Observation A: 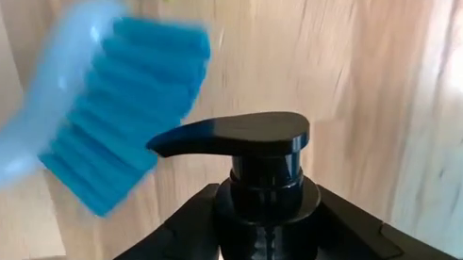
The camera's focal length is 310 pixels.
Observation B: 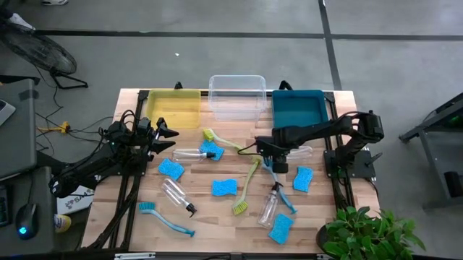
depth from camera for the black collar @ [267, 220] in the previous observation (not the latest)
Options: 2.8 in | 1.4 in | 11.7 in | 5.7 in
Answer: 2.8 in
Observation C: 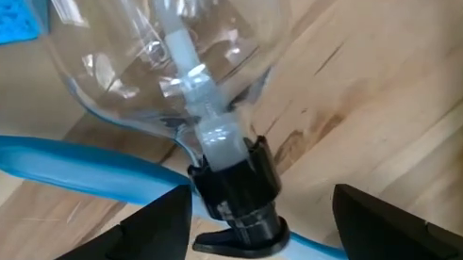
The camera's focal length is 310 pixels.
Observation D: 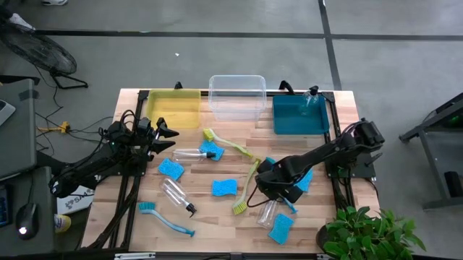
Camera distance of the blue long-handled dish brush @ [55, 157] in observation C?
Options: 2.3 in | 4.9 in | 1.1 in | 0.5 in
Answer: 4.9 in
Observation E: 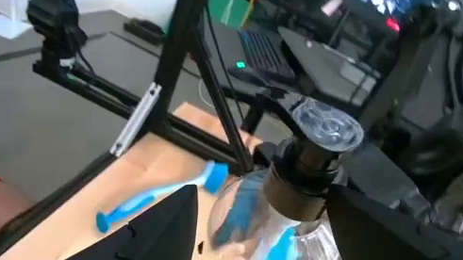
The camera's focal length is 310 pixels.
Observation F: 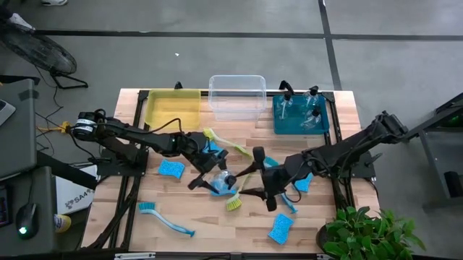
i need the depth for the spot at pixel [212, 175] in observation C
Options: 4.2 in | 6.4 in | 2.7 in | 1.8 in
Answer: 4.2 in
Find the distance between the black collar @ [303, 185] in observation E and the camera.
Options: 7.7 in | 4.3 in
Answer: 4.3 in
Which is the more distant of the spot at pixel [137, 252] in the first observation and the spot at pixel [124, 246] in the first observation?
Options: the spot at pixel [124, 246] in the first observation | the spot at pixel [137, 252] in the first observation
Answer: the spot at pixel [124, 246] in the first observation
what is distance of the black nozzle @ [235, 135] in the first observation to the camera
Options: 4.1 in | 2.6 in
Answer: 2.6 in
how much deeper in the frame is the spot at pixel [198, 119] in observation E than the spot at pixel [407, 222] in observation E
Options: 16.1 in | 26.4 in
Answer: 26.4 in
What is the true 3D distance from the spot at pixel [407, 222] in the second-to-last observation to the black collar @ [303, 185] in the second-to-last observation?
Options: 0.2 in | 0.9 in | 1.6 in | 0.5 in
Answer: 1.6 in
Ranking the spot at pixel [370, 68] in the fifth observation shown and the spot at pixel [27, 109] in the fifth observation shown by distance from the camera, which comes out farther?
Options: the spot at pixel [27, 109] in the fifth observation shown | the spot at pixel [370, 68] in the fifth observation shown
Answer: the spot at pixel [27, 109] in the fifth observation shown
